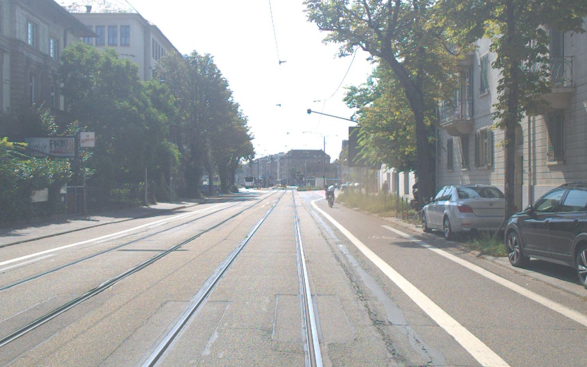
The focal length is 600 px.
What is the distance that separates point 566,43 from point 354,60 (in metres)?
7.30

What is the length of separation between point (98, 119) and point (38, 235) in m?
18.9

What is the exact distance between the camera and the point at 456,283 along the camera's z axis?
31.1 feet

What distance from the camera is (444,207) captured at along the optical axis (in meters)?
16.8

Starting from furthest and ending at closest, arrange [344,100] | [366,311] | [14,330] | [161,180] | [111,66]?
[161,180]
[344,100]
[111,66]
[366,311]
[14,330]

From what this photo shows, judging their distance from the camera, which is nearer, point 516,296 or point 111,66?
point 516,296

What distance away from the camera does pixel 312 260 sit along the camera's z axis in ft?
39.5

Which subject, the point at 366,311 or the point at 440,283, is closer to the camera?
the point at 366,311

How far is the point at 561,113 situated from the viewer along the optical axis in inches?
817

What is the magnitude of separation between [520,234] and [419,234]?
711 cm

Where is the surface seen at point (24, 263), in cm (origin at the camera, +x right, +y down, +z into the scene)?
(-530, 151, 1183)

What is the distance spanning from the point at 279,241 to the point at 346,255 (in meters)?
3.64

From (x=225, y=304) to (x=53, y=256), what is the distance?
702cm

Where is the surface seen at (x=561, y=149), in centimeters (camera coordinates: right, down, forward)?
(941, -116, 2090)

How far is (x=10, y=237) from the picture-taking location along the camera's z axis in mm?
19288

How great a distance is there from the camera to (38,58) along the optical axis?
39.1 m

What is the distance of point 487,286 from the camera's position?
9.21 meters

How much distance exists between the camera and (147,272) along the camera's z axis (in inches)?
414

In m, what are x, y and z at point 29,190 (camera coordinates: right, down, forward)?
(-10.72, 0.25, 24.38)

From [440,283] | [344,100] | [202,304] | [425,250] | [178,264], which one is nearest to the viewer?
[202,304]

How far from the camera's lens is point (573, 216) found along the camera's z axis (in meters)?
9.28

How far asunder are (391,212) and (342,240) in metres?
13.3
